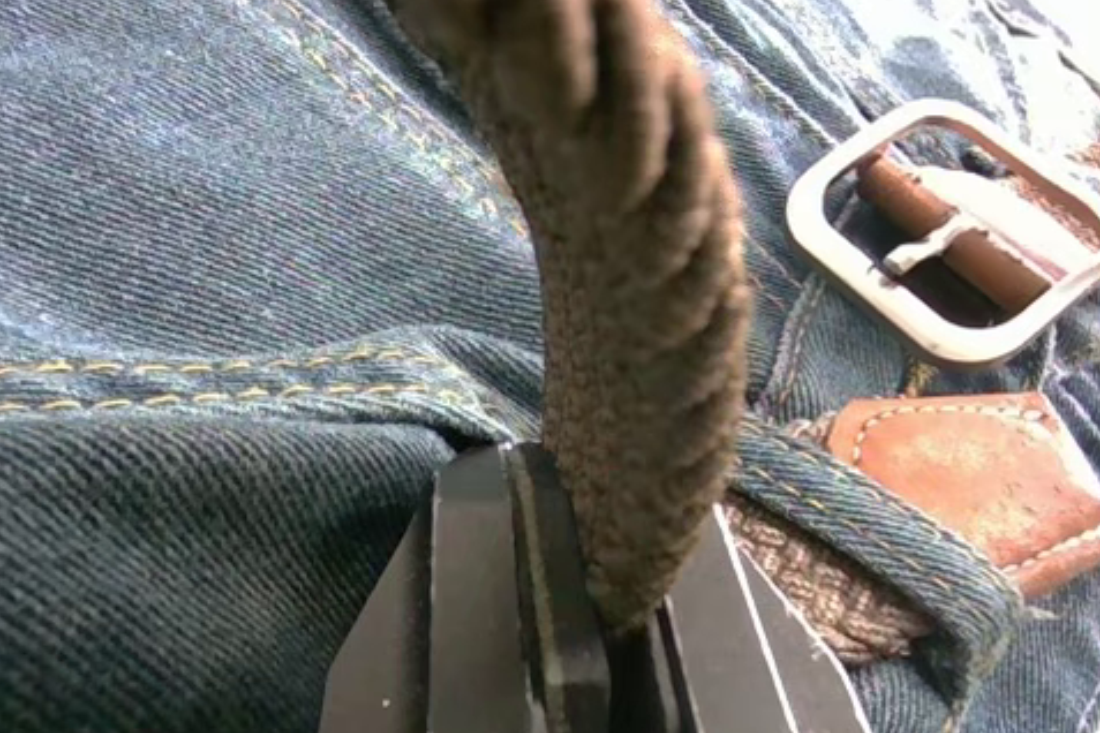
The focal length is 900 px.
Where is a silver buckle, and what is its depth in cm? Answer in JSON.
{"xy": [955, 344], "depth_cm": 13.5}
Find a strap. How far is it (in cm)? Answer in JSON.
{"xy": [623, 390], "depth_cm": 5.4}
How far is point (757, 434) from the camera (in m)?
0.11
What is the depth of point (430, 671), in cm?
5.9
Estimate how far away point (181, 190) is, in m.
0.11
